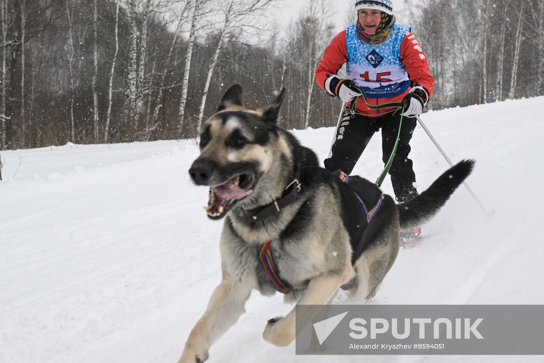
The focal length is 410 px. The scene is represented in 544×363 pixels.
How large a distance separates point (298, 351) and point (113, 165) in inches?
259

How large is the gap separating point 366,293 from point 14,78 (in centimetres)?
1989

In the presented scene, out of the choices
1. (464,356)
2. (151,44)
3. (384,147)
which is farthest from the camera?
(151,44)

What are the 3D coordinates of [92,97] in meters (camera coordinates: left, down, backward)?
(11.18, -5.22, -25.43)

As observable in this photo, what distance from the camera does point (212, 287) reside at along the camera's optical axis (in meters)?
3.58

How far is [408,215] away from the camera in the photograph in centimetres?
350

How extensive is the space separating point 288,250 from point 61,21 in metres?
27.6

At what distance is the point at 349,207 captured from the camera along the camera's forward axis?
2.71 metres

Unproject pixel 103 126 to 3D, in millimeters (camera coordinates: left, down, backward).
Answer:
(8210, -2701, -19951)

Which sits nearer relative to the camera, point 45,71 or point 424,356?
point 424,356

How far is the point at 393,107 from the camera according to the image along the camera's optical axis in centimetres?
398

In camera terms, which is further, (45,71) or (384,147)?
(45,71)

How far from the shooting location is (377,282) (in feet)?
10.2

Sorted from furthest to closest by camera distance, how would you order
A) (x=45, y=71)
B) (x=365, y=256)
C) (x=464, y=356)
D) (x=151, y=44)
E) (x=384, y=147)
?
(x=45, y=71) → (x=151, y=44) → (x=384, y=147) → (x=365, y=256) → (x=464, y=356)

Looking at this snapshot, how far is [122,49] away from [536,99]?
68.5 feet

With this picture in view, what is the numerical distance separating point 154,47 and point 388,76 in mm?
15932

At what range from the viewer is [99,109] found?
24.2 meters

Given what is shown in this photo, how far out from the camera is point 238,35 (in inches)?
638

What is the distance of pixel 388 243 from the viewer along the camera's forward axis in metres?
3.08

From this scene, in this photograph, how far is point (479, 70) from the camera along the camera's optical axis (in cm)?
3204

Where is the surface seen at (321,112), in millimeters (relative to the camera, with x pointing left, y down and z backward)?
(-3532, -4933, -29327)

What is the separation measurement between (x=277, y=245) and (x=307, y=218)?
24cm

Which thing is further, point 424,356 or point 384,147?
point 384,147
